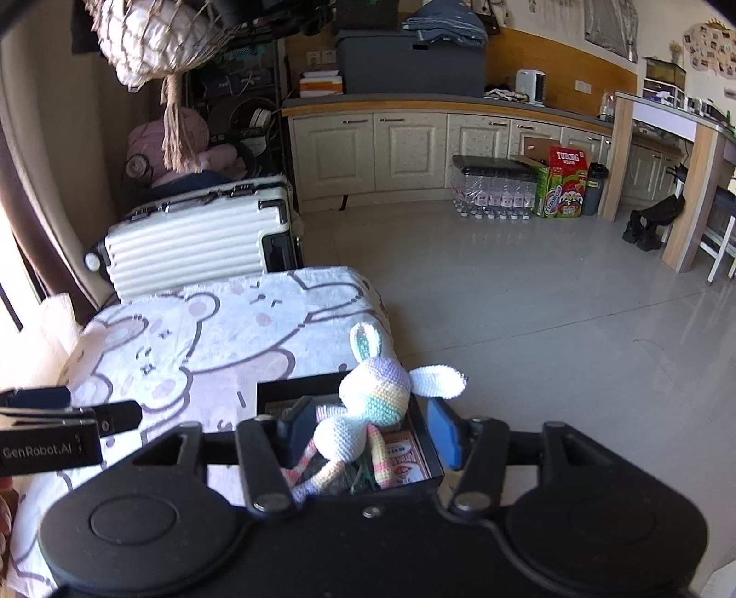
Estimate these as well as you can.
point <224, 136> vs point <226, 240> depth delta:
0.398 metres
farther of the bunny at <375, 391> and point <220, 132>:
point <220, 132>
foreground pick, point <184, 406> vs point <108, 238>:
point <184, 406>
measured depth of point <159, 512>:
0.046 metres
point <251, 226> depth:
0.685 metres
